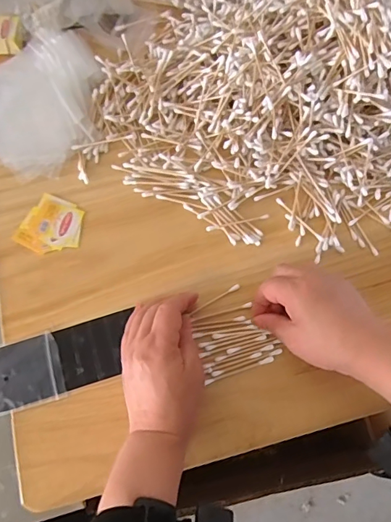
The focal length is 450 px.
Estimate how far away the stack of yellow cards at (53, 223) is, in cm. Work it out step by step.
Edges: (24, 217), (79, 245)
True size ≈ 6.6 cm
Size in the image = √((79 − 24)² + (245 − 217)²) = 62 px
Depth = focal length × true size / size in the image = 450 × 6.6 / 62 = 47.9 cm
